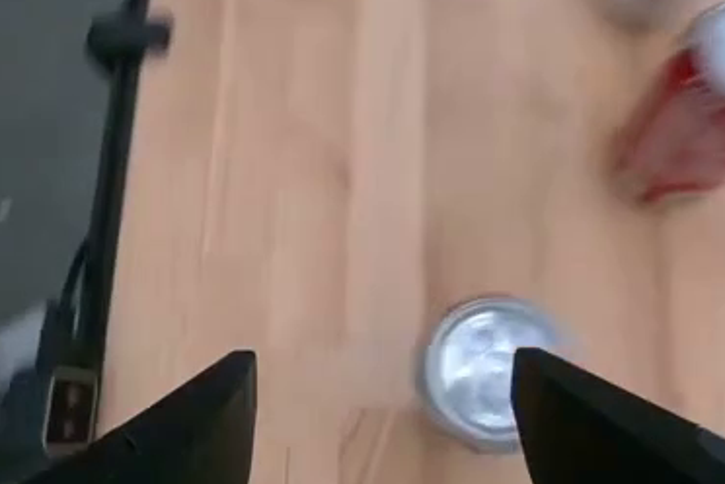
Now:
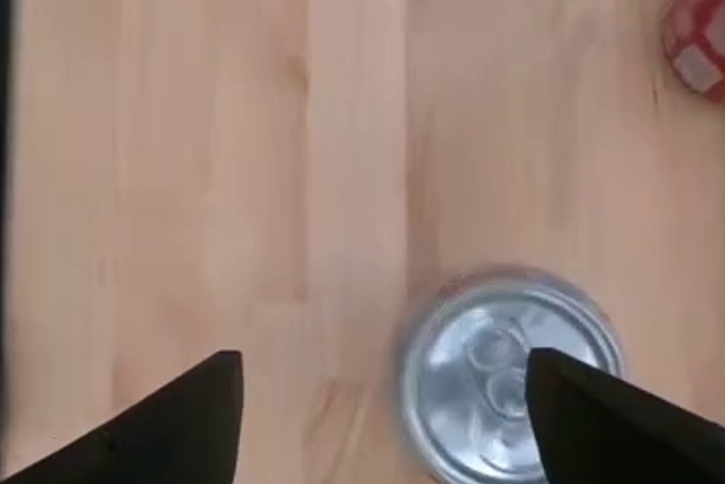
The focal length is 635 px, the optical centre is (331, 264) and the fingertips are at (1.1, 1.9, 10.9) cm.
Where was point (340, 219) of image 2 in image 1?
[372, 282]
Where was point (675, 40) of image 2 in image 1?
[618, 159]
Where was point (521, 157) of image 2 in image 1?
[510, 239]
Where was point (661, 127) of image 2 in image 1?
[610, 221]
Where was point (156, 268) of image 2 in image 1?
[228, 317]
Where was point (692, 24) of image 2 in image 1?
[627, 149]
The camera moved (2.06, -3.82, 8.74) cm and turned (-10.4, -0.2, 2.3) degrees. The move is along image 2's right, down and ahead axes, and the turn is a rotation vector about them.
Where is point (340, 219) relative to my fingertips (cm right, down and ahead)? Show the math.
In image 1: (372, 282)
Lens distortion: small
Without the rotation = (372, 282) rotated by (10.4, 0.2, -2.3) degrees = (373, 164)
Disparity in y = 164 - 219 = -55 px
Pixels from centre = 164 - 264 = -100 px
Depth = (focal length * move down - pixels from centre * move ahead) / disparity = (635 * (-3.82) - (-100) * 8.74) / (-55) = (-2425.7 - (-874)) / (-55) = -1551.7 / (-55) = 28.2 cm
Right of the camera = (x - centre x) * depth / focal length = (340 - 331) * 28.2 / 635 = 0.4 cm
Down from the camera = (y - centre y) * depth / focal length = (219 - 264) * 28.2 / 635 = -2.0 cm
From the fingertips = (right, down, depth) - fingertips = (0.4, -2.0, 28.2) - (1.1, 1.9, 10.9) = (-0.7, -3.9, 17.3) cm
If I closed now, would that point be between the fingertips? no
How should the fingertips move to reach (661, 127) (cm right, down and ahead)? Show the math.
In image 1: (610, 221)
Lens distortion: small
Without the rotation = (610, 221) rotated by (10.4, 0.2, -2.3) degrees = (617, 91)
Disparity in x = 617 - 661 = -44 px
Pixels from centre = 617 - 331 = 286 px
Depth = (focal length * move right - pixels from centre * move ahead) / disparity = (635 * 2.06 - 286 * 8.74) / (-44) = (1308.1 - 2499.64) / (-44) = -1191.54 / (-44) = 27.1 cm
Right of the camera ≈ 14.3 cm
Down from the camera ≈ -5.8 cm
From the fingertips = (right, down, depth) - fingertips = (14.3, -5.8, 27.1) - (1.1, 1.9, 10.9) = (13.2, -7.7, 16.2) cm
If I closed now, would that point be between the fingertips? no
